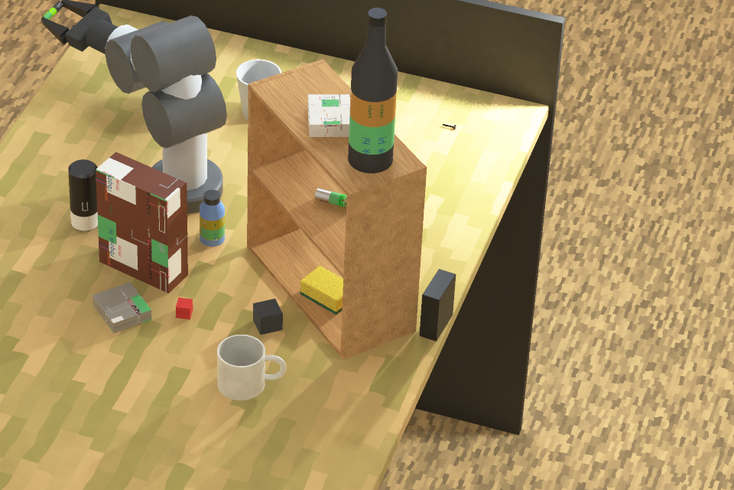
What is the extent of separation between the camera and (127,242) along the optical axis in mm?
4582

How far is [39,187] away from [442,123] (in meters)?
0.798

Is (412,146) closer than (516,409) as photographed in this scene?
Yes

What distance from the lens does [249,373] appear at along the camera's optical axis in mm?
4362

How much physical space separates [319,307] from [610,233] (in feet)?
5.761

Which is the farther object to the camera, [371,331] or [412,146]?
[412,146]

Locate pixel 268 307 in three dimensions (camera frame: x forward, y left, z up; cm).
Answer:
(452.1, 17.3, -11.0)

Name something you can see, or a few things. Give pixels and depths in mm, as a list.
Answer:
- bottle (373, 101): 4188 mm

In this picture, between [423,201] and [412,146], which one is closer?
[423,201]

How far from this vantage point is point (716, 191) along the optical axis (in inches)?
249.11

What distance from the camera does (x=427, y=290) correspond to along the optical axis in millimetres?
4483

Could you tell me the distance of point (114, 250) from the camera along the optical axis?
15.144 ft

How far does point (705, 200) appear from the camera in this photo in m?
6.296

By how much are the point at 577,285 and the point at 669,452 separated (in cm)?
57.1

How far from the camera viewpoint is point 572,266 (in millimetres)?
6093

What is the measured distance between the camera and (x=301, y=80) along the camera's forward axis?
176.20 inches

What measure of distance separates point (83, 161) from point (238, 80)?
0.413 meters

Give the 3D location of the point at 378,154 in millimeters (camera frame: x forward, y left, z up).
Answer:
(4262, -18, 151)
